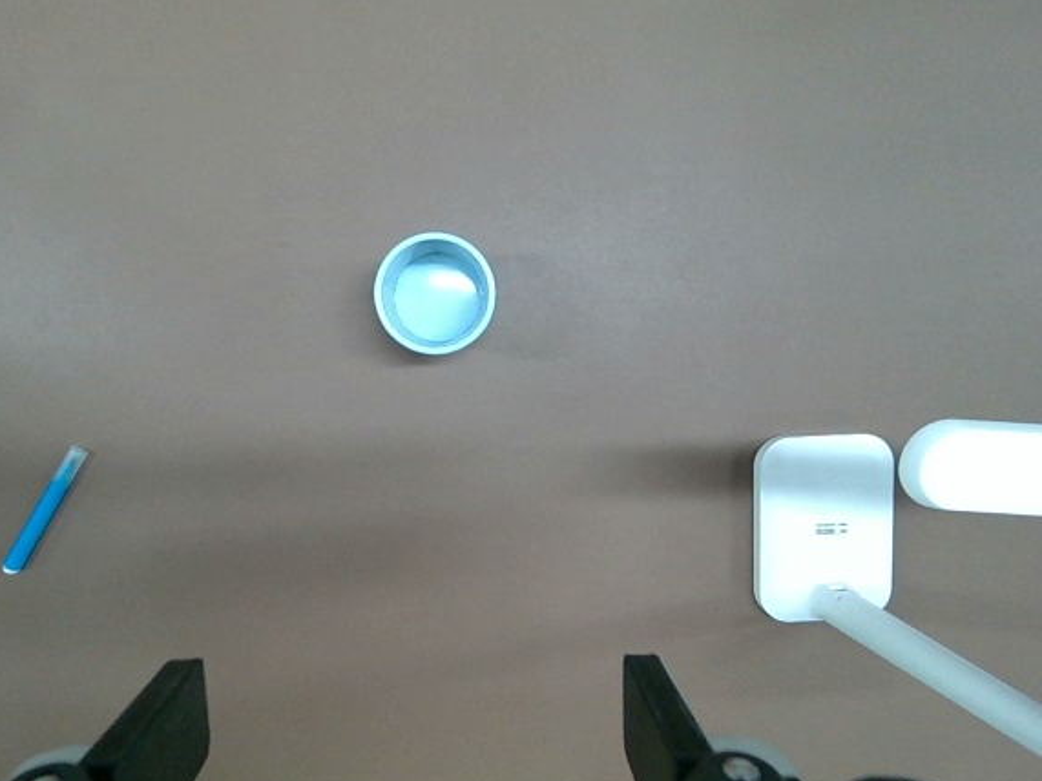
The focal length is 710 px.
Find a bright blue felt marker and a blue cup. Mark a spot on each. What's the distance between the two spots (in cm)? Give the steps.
Bright blue felt marker: pixel (39, 522), depth ~ 63.5 cm
Blue cup: pixel (435, 281), depth ~ 61.1 cm
Offset in the image plane ~ 41.9 cm
Depth offset = 63.5 - 61.1 = 2.4 cm
Distance = sqrt(offset in the image plane**2 + depth offset**2) = sqrt(41.9**2 + 2.4**2) = 42.0 cm
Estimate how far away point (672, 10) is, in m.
0.599
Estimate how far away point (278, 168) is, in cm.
61.6
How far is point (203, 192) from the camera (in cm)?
61.9
